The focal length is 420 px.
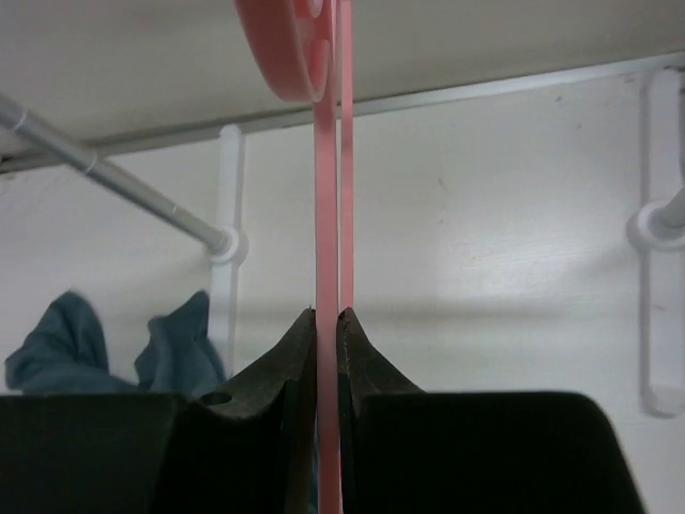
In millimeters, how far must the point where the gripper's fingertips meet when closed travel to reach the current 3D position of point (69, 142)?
303

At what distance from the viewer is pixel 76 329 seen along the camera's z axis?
24.53 inches

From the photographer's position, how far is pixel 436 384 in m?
0.475

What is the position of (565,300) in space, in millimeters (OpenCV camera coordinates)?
(243, 44, 462)

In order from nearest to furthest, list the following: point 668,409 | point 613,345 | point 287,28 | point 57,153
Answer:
point 287,28 → point 57,153 → point 668,409 → point 613,345

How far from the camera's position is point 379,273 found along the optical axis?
0.529 meters

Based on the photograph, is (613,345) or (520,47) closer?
(613,345)

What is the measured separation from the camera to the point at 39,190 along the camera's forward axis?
74.5 cm

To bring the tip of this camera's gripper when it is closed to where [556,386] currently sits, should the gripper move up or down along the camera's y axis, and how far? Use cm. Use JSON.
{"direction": "down", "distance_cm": 11.3}

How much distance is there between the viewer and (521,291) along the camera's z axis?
18.76 inches

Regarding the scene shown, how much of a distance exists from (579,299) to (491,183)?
16.8cm

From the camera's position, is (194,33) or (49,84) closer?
(194,33)

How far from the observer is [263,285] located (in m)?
0.568

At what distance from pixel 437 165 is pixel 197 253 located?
1.172 ft

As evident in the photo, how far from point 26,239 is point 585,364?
2.828ft

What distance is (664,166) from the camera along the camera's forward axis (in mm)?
455

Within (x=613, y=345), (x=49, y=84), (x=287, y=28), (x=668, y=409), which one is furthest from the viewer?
(x=49, y=84)

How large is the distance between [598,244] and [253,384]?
49.1cm

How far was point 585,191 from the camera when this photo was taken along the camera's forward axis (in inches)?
19.18

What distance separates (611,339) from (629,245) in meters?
0.106

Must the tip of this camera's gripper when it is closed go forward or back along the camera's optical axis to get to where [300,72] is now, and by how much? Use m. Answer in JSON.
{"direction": "back", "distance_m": 0.061}

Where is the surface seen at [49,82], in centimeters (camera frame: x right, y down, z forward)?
(-42.1, -25.3, 59.6)

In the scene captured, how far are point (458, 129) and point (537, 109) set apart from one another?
3.90 inches

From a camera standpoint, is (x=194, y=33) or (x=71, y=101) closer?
(x=194, y=33)

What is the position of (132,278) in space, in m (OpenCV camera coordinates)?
(-0.319, 0.028, 0.632)

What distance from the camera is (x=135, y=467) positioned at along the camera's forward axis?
1.23 inches

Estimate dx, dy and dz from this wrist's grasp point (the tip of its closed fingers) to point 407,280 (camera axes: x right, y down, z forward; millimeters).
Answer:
(82, 5, 368)
